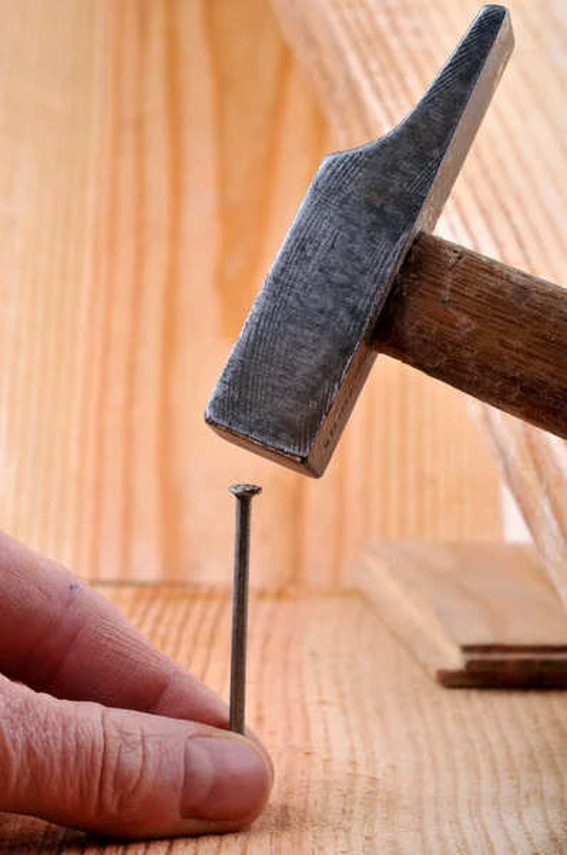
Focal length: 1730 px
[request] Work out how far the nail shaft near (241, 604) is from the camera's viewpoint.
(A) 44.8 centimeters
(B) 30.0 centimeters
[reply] B
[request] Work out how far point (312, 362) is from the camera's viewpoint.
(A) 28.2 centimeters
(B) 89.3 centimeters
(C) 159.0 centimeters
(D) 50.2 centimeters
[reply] A
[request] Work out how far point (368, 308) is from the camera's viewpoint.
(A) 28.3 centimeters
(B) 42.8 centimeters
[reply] A
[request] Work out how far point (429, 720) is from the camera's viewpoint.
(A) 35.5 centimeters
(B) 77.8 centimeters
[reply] A
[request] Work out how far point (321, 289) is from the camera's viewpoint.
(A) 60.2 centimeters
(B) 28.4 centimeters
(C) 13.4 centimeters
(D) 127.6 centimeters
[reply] B
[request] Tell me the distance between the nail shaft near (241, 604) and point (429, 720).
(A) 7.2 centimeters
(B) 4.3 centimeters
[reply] A
